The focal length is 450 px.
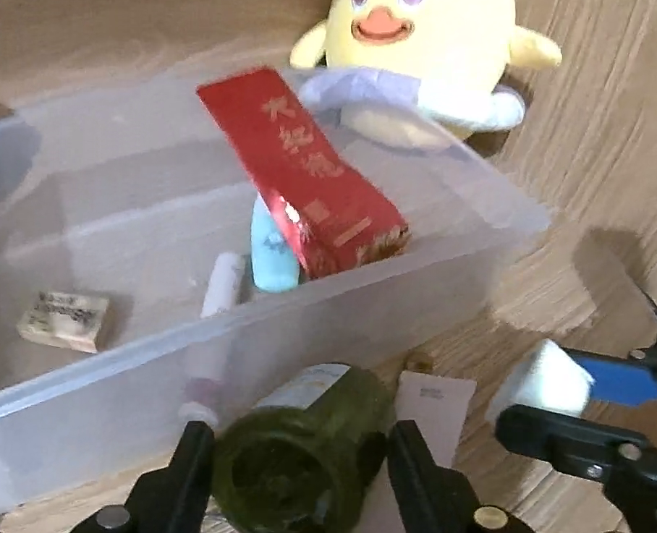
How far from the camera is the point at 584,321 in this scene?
24.9 cm

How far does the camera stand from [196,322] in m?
0.11

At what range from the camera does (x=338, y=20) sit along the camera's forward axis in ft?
1.00

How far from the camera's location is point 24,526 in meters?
0.11

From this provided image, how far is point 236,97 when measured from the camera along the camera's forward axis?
21.6cm

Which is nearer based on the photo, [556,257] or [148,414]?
[148,414]

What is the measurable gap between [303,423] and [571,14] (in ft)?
1.18

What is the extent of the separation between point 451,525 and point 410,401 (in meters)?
0.10

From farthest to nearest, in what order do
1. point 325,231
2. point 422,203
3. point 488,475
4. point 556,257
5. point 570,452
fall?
point 556,257 → point 422,203 → point 325,231 → point 488,475 → point 570,452

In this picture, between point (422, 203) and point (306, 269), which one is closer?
point (306, 269)

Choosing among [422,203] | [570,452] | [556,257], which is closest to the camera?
[570,452]

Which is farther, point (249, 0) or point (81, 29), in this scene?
point (249, 0)

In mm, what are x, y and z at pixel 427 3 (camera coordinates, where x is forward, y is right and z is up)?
(254, 67, 177)

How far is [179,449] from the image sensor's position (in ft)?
0.32

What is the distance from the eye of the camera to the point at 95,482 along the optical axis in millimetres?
136

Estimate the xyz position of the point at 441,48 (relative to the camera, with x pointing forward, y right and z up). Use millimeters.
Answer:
(263, 75, 146)

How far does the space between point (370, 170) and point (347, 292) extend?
165 mm

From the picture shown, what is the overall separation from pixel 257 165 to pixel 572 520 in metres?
0.22

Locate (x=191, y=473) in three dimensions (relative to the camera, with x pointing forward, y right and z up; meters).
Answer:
(0.088, -0.031, -0.046)

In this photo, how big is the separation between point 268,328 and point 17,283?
162 mm

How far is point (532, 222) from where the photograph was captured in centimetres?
17.7

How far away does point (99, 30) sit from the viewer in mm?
256

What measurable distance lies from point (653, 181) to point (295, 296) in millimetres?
306
